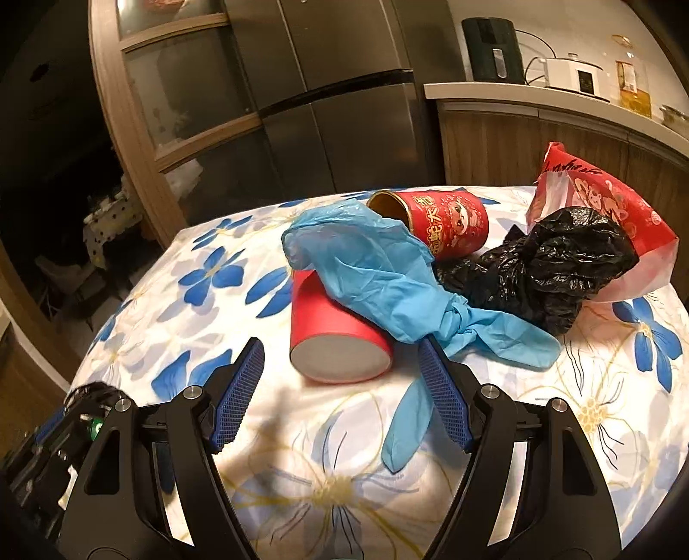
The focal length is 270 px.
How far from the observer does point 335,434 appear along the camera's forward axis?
0.393ft

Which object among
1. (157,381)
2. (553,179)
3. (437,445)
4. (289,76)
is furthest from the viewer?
(289,76)

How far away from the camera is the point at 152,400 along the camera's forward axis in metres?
0.15

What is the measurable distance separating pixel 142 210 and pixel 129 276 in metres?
1.54

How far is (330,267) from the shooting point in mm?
116

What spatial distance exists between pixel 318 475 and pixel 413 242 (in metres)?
0.12

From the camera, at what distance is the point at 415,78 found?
0.57 meters

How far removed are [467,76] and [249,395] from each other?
1.35 m

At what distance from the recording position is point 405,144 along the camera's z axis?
2.216 feet

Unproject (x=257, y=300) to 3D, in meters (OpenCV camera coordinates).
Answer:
(-0.073, 0.023, 0.221)

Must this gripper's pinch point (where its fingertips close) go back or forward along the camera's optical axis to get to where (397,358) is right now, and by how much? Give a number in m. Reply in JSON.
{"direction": "forward", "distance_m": 0.019}

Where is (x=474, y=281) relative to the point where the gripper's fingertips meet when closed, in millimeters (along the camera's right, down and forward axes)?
(75, -32, 7)

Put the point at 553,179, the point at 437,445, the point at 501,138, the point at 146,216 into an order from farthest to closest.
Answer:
1. the point at 146,216
2. the point at 501,138
3. the point at 553,179
4. the point at 437,445

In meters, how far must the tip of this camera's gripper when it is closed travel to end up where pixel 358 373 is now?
0.02

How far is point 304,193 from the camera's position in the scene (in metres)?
1.11

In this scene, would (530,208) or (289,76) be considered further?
(289,76)

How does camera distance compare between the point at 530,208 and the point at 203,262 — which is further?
the point at 203,262

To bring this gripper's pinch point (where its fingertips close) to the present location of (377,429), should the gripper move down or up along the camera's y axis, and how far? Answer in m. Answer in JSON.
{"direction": "down", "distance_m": 0.043}

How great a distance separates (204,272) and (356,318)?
239 mm

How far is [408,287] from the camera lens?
0.11 meters

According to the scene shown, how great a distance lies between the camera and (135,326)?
0.23m

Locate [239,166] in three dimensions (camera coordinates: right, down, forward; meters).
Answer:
(-0.478, -0.508, 1.093)

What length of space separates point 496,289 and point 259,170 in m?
1.26

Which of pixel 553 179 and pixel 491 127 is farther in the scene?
pixel 491 127

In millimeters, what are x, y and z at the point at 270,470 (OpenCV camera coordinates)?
(-37, 103, 106)

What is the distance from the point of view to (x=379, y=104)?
0.63m

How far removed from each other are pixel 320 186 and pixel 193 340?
917mm
